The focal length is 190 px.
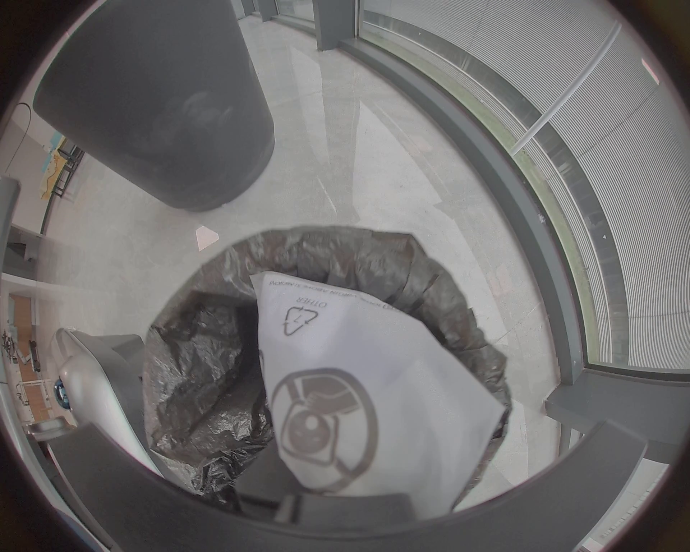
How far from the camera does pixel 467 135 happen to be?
323 millimetres

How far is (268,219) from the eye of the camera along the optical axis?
0.344 meters

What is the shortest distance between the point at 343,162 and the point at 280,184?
0.457 feet

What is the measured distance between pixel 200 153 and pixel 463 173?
518 millimetres

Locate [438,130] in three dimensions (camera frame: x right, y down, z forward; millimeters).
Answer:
(246, -380, 373)

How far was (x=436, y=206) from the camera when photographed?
13.48 inches

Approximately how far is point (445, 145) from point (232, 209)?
0.520m

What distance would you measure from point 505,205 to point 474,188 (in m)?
0.082

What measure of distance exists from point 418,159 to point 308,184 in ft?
0.827

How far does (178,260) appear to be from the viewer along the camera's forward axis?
33.6 cm

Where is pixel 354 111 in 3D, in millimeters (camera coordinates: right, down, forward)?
(29, -434, 388)

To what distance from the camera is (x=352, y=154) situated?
364mm

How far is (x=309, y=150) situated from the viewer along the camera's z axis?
0.368 metres

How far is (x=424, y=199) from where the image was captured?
345 millimetres

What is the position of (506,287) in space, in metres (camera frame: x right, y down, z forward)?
(0.341, 0.021, 0.315)

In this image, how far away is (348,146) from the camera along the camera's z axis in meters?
0.368

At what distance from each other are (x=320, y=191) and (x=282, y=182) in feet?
0.281

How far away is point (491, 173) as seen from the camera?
32.1 cm
